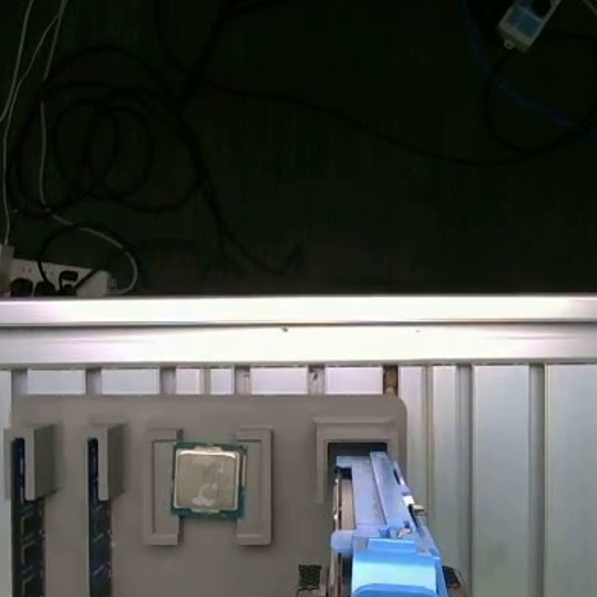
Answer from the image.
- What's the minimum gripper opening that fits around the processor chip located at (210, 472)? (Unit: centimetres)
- 3.6 cm
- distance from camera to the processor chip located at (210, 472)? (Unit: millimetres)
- 305 mm
